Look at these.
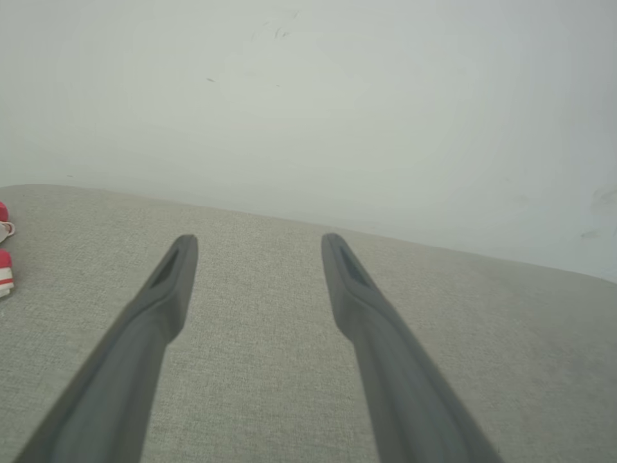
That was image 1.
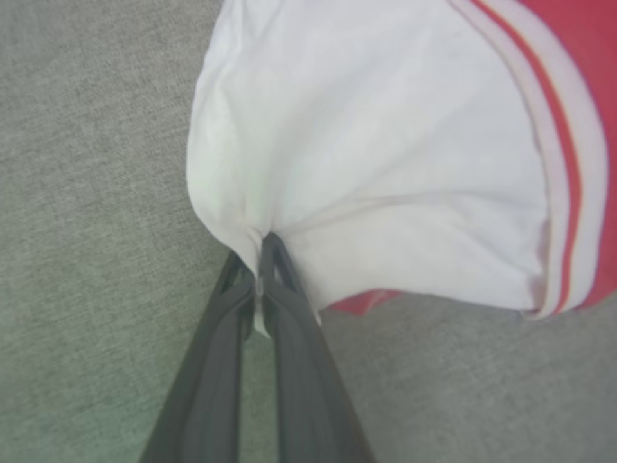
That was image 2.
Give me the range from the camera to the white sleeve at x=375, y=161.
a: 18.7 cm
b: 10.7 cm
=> b
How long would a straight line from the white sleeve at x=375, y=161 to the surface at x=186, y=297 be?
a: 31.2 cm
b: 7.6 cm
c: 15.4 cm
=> b
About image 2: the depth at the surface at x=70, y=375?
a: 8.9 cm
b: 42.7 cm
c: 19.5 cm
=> a
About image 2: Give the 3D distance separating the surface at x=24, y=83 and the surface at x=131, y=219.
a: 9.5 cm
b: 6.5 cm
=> b
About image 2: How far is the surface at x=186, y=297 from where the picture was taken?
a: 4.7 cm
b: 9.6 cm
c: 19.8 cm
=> b
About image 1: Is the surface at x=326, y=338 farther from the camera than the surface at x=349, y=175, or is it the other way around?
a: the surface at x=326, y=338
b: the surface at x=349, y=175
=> b
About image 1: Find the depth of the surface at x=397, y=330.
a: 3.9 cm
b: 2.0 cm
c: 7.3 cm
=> c
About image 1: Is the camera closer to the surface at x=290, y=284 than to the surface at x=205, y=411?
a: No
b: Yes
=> a
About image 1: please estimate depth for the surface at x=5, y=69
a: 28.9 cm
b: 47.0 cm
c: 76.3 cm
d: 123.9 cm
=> b
